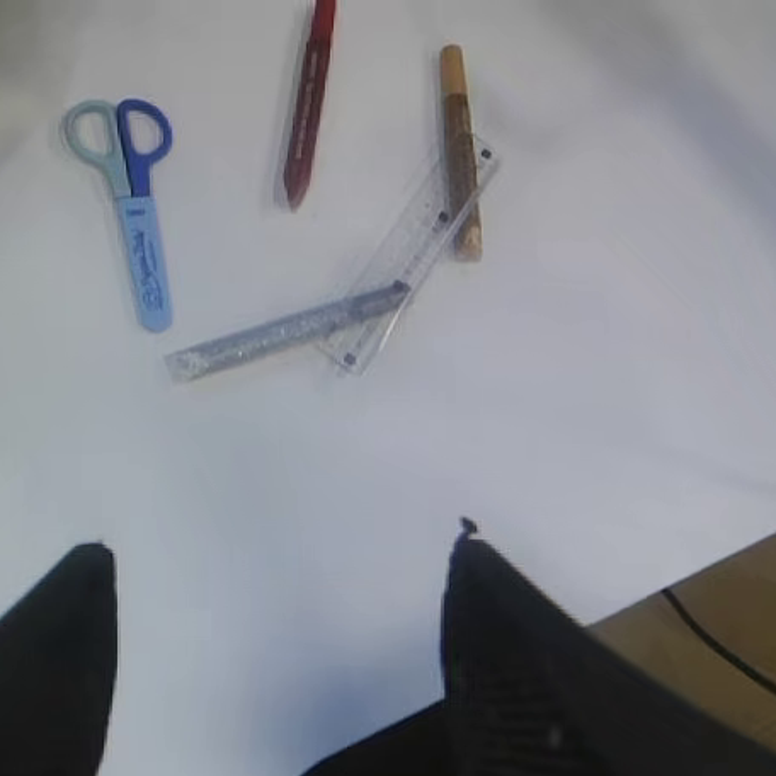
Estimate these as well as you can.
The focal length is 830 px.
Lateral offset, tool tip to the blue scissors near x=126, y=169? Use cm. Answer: left: 7.5 cm
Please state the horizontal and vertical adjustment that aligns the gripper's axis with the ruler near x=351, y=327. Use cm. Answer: right: 3.9 cm, down: 5.6 cm
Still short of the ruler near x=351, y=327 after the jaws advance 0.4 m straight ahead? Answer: no
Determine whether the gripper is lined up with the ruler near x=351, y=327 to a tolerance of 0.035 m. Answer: no
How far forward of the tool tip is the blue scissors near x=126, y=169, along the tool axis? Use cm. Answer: approximately 32.9 cm
